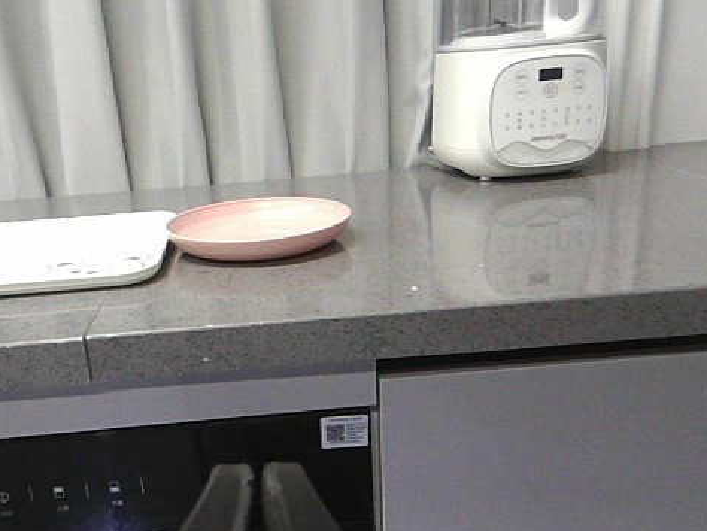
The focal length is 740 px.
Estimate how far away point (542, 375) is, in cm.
59.9
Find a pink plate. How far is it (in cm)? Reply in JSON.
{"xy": [267, 227], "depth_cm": 83.4}
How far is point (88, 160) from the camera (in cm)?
115.4
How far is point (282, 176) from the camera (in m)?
1.17
